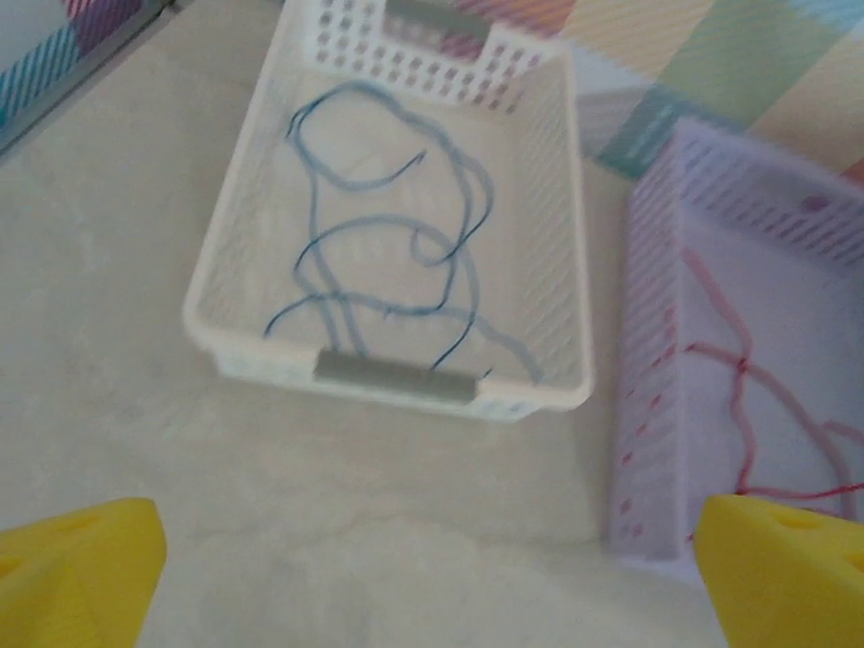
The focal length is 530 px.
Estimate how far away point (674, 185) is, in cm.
37.9
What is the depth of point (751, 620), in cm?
8.0
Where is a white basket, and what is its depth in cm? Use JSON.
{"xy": [502, 104], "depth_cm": 44.8}
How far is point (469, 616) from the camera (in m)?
0.29
